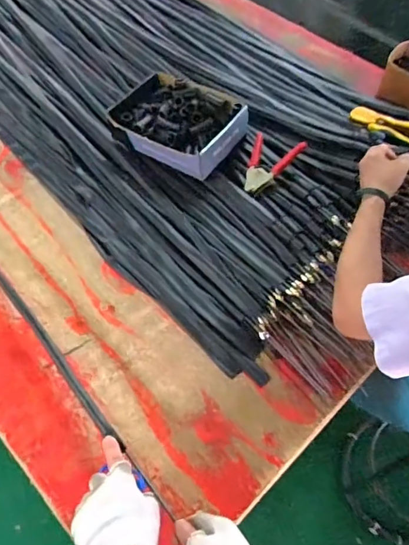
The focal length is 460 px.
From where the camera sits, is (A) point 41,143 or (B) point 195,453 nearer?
(B) point 195,453

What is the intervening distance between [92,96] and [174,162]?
14.78 inches

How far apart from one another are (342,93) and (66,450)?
967 mm

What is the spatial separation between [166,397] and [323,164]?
0.56m

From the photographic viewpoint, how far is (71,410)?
726 mm

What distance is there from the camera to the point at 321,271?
2.734 feet

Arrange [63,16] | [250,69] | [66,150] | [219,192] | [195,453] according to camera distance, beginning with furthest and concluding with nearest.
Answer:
[63,16] → [250,69] → [66,150] → [219,192] → [195,453]

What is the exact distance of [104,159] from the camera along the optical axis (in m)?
1.02

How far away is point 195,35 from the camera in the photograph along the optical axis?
1.27 meters

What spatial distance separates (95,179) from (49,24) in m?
0.61

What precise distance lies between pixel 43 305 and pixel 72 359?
12.1 centimetres

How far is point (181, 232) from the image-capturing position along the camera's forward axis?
892mm

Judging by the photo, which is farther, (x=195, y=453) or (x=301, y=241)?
(x=301, y=241)

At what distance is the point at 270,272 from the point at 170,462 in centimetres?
35.8

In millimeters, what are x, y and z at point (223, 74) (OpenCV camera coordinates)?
(49, -505, 1173)

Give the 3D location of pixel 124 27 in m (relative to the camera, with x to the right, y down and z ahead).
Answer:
(-0.219, -0.675, 1.274)

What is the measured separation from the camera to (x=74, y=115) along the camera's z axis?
43.32 inches

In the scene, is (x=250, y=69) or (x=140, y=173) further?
(x=250, y=69)

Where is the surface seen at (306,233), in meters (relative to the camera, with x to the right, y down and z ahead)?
(0.197, -0.074, 0.878)

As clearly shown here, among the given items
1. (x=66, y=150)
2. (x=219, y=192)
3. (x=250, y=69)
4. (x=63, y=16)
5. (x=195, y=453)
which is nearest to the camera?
(x=195, y=453)

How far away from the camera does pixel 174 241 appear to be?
88.2 cm

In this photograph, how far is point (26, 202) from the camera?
0.99 meters

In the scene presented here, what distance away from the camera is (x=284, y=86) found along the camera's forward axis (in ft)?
3.71
